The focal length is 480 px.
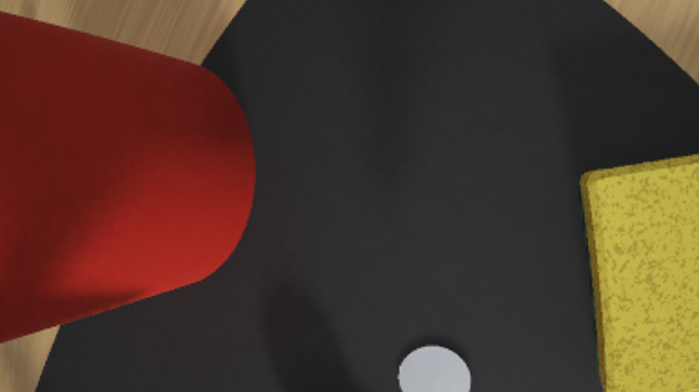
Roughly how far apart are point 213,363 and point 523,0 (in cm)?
17.5

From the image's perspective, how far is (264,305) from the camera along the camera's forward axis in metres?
0.169

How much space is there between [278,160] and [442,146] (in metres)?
0.057

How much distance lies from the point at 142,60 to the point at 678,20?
0.164 m

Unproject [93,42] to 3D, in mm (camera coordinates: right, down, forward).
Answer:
(-72, -43, 115)

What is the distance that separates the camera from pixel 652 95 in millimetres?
119

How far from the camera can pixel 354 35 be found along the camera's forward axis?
0.152 m

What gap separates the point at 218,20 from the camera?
0.172m

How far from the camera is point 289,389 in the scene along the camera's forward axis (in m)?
0.167

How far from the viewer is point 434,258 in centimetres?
14.6

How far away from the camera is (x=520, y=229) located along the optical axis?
0.446 ft

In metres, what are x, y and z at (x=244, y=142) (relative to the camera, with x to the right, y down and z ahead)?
(-0.037, -0.019, 0.162)

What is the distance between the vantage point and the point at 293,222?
163 mm
